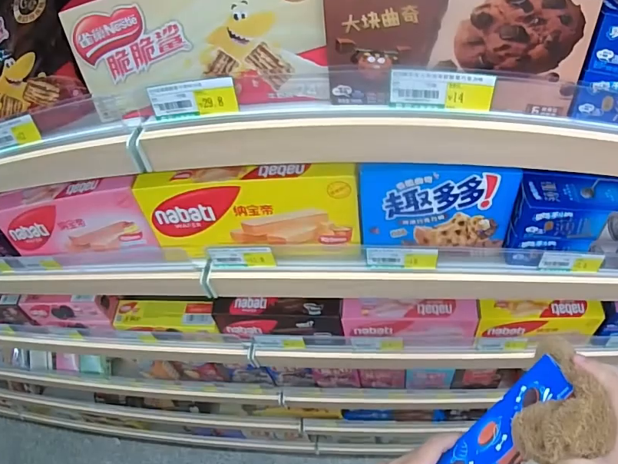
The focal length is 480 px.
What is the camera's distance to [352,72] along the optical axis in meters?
0.36

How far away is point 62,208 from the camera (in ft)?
1.74

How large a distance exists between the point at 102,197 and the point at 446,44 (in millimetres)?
405

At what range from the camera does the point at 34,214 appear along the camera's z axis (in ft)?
1.76

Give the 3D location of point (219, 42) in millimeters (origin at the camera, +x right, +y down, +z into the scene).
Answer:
(-78, -150, 354)

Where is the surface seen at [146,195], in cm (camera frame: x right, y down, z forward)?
(-18.4, -4.5, 51.2)

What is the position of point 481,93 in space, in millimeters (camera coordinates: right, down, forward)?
(125, -109, 335)

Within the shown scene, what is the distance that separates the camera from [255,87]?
15.19 inches

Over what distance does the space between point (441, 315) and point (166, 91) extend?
1.549 ft

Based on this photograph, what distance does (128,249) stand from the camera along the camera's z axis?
575 millimetres

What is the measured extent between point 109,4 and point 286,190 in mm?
261

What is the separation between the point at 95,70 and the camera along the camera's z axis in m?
0.38

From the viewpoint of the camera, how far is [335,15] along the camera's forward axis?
0.32 meters

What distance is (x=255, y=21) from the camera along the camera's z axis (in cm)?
33.7

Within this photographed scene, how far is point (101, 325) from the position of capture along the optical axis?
741mm

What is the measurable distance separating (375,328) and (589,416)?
1.371ft
